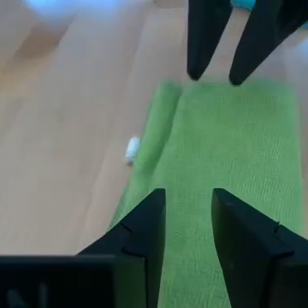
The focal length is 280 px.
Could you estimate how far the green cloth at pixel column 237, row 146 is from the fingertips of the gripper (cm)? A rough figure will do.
10 cm
